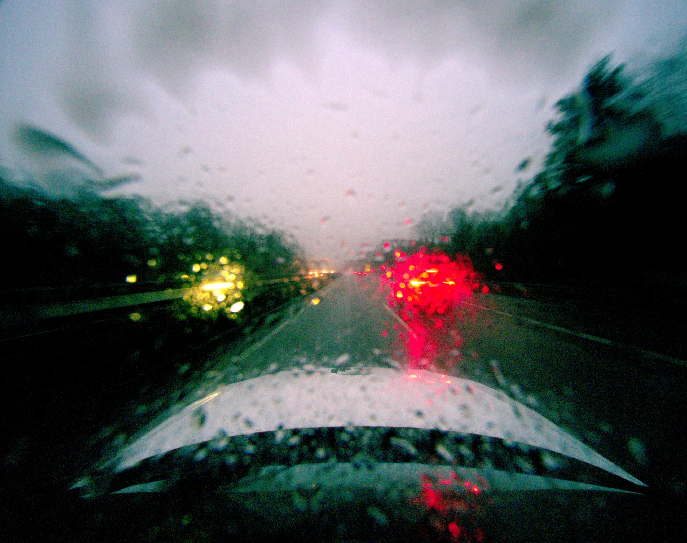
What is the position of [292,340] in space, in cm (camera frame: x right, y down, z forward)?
(-127, 157, 581)

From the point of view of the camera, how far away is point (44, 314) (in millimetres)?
3518

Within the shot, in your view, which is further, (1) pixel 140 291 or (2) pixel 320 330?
(2) pixel 320 330

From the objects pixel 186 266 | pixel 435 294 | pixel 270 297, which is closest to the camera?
pixel 435 294

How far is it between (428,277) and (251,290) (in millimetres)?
6810

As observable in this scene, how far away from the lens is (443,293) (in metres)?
8.91

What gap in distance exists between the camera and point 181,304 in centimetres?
570

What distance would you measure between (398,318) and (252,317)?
4.61 meters

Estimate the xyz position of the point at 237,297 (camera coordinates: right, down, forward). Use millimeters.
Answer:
(-3665, 909, 8478)

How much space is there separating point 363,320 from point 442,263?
136 inches

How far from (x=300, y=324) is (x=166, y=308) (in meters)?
3.36

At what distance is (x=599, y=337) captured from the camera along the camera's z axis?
563 cm

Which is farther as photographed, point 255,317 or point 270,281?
point 270,281

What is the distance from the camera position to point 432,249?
910cm

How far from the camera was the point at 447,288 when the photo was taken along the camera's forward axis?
29.4 ft

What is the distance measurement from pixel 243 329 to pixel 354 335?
121 inches

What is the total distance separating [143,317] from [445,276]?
8.35 metres

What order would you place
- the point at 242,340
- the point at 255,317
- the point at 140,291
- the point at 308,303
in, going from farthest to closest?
the point at 308,303
the point at 255,317
the point at 242,340
the point at 140,291

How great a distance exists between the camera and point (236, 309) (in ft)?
31.1

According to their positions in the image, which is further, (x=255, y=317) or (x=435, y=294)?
(x=435, y=294)

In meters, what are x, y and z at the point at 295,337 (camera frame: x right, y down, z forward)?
(-1.24, 1.57, 6.03)

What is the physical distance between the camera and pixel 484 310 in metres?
8.59

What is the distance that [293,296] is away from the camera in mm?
13728
